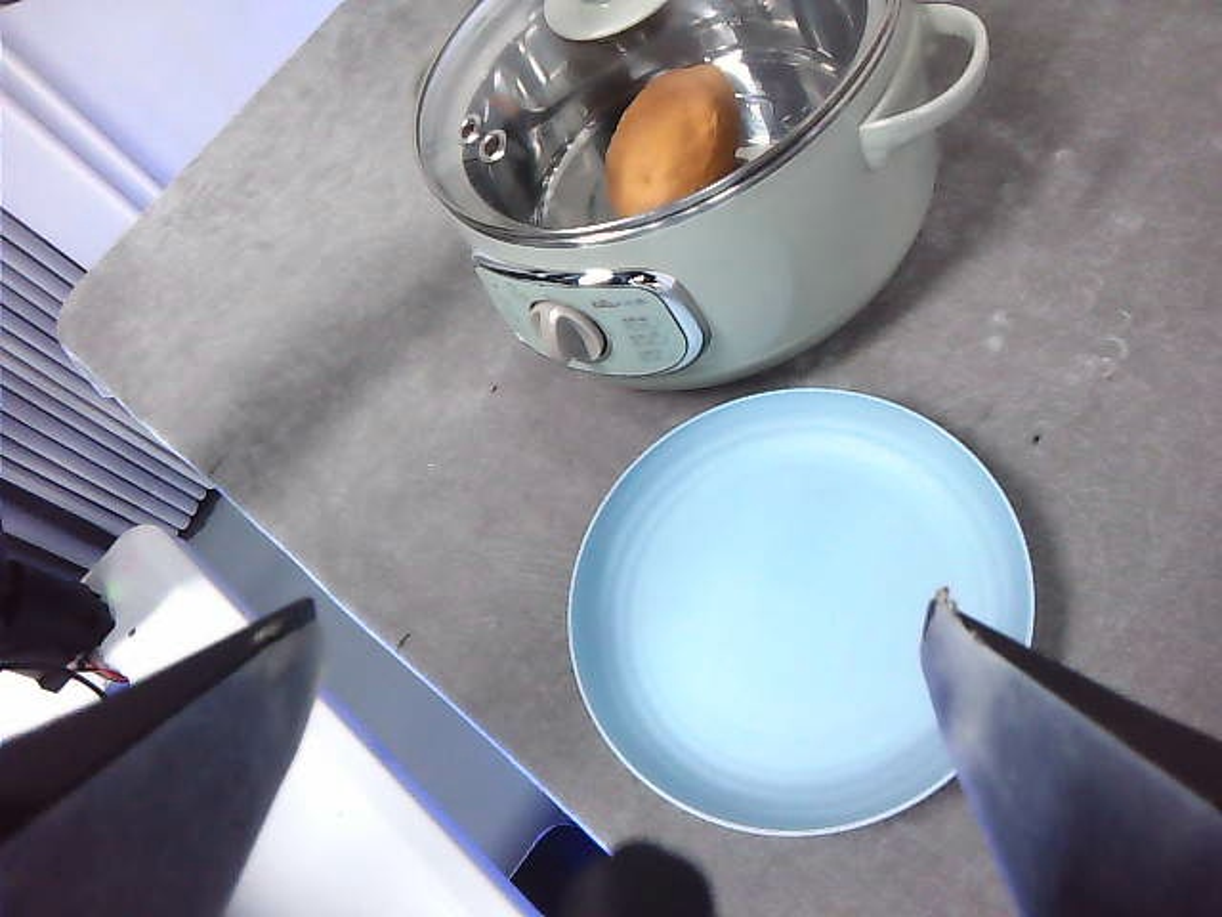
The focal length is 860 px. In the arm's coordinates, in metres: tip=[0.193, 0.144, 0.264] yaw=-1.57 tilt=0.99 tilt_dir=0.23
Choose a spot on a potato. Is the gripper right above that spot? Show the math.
Potato: at (673, 140)
Where the gripper would land: (832, 870)
Error right in the picture ≈ -0.026 m
Error up in the picture ≈ 0.310 m
Picture right, in the arm's axes = (cos(yaw), sin(yaw)) = (cos(-1.57), sin(-1.57)) = (0.001, -1.000)
Picture up, in the arm's axes = (-sin(yaw), cos(yaw)) = (1.000, 0.001)
Move = error right * picture right + error up * picture up = -0.026 * (0.001, -1.000) + 0.310 * (1.000, 0.001) = (0.310, 0.026) m
Goal = tip + move = (0.193, 0.144) + (0.310, 0.026) = (0.503, 0.170) m
Distance to move = sqrt(0.310^2 + 0.026^2) = 0.311 m
Lined up (within 0.02 m)? 0.311 >= 0.02, so no
